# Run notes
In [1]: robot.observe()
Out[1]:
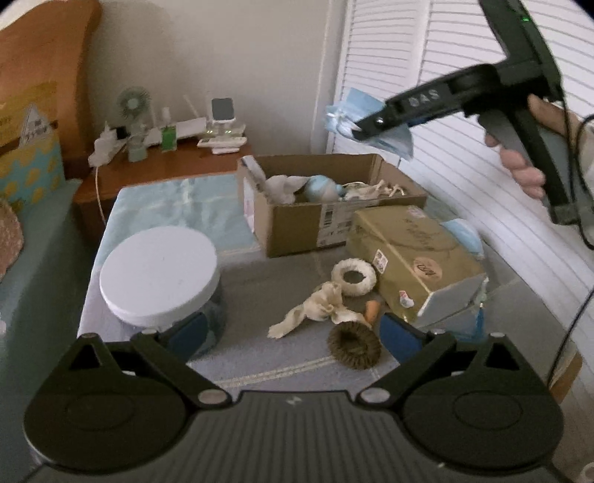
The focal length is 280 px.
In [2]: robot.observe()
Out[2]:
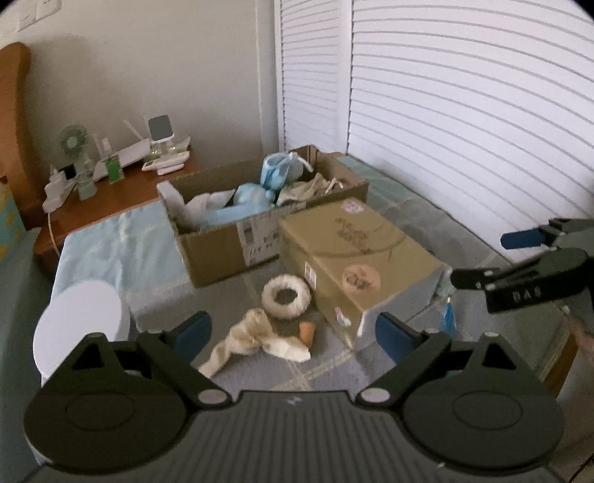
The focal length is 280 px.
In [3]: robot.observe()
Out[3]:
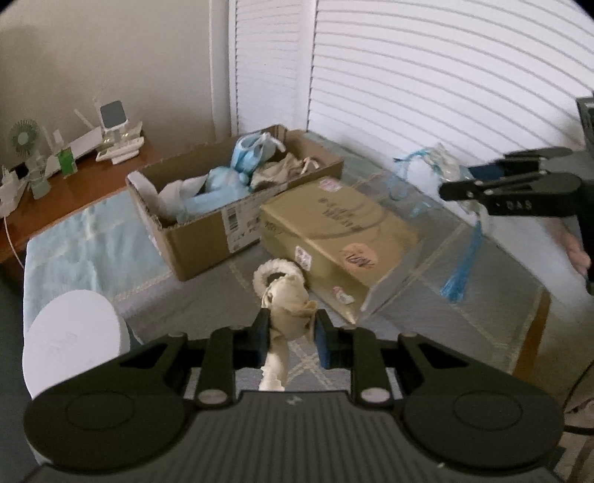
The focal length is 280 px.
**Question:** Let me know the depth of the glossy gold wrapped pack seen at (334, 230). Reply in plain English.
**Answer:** Around 9.0 inches.

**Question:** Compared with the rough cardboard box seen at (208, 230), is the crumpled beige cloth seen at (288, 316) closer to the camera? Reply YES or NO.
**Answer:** YES

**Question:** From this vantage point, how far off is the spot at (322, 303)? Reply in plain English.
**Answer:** 9.7 inches or so.

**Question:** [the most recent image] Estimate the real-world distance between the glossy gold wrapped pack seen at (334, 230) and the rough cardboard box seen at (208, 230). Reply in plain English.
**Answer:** Somewhere around 4.3 inches.

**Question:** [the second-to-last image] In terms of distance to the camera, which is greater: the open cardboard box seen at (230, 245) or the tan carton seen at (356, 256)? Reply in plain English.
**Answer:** The open cardboard box, it's more distant.

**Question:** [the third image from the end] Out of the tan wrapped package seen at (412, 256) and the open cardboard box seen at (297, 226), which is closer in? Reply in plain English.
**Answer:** The tan wrapped package is in front.

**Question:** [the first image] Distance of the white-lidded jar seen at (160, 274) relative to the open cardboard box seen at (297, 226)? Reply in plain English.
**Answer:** Looks like 6.0 inches.

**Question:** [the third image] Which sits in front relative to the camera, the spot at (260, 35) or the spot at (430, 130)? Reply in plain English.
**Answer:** the spot at (430, 130)

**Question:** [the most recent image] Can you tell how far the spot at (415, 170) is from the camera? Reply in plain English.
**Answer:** 16.1 inches, roughly.

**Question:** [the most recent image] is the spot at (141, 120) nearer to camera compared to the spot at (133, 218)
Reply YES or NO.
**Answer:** NO

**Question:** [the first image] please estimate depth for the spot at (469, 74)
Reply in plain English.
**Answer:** Around 4.5 inches.

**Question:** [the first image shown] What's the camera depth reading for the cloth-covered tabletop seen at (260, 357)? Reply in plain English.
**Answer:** Estimated at 8.5 inches.

